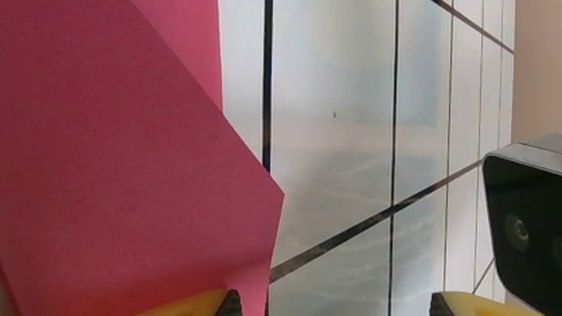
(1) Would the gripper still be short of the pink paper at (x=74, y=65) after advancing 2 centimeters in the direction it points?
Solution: nope
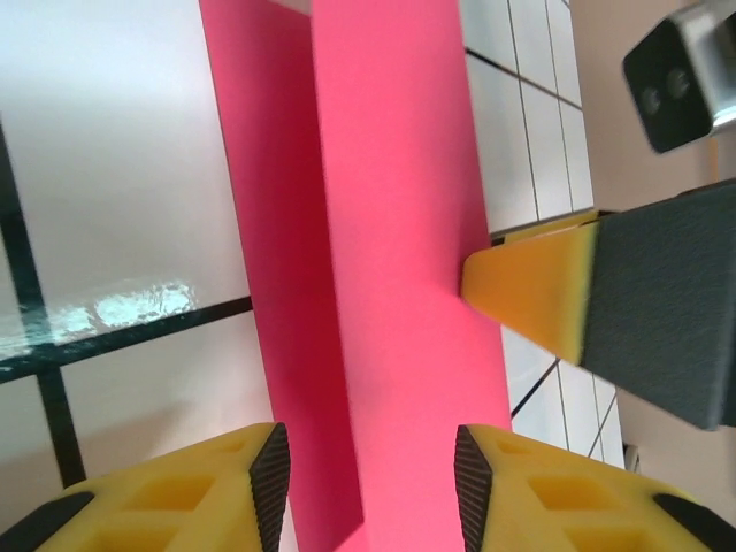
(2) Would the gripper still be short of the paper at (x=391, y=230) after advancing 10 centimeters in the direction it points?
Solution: nope
